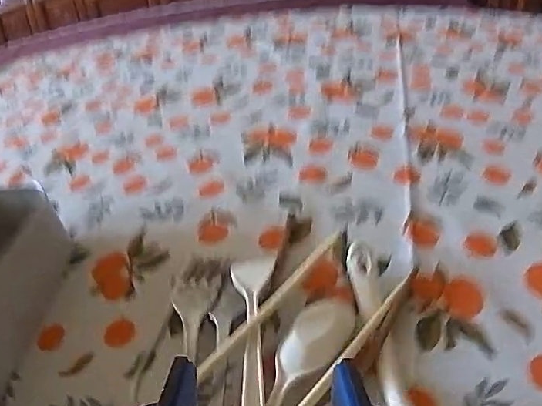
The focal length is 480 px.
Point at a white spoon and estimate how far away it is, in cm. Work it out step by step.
Pixel: (324, 329)
Endpoints: (280, 345), (318, 374)
Size in pixels = sqrt((318 - 280)**2 + (374 - 345)**2) = 48 px
Physical size ~ 2.3 cm
Depth = focal length * physical size / size in pixels = 480 * 2.3 / 48 = 23.0 cm
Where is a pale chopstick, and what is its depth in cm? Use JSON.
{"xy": [397, 294], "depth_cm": 25.5}
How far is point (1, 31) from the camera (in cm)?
142.6
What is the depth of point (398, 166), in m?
0.339
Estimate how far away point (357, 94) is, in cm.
42.6
